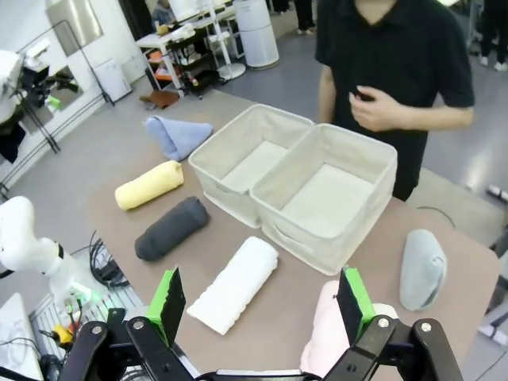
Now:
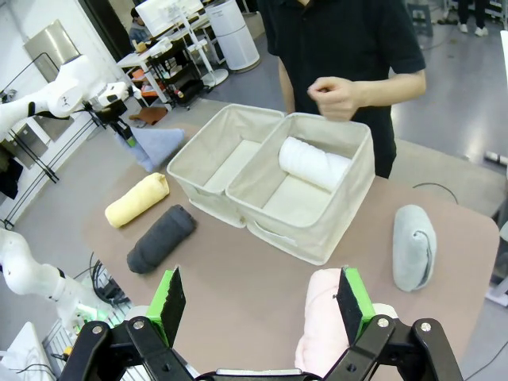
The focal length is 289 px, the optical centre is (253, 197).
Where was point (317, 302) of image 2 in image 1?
[327, 310]
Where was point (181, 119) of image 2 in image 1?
[194, 108]
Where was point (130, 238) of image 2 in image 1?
[137, 222]
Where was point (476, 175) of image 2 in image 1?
[476, 206]
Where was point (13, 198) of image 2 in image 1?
[11, 162]
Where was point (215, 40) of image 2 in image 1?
[237, 33]
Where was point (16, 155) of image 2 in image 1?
[21, 120]
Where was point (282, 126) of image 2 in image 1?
[310, 135]
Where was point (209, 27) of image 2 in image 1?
[234, 20]
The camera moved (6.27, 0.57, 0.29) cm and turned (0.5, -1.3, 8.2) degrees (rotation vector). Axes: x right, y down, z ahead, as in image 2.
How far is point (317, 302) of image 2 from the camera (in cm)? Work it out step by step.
Same point in image 1: (327, 310)
Lens distortion: too large to triangulate
Depth by eye ≈ 46.4 cm
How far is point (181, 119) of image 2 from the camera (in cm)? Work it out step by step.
Same point in image 1: (194, 108)
Lens distortion: small
Without the rotation = (194, 108) rotated by (-0.5, 1.3, -8.2) degrees = (189, 120)
Shift in x = 189 - 181 = 8 px, too small to triangulate
Depth by eye ≈ 294.6 cm
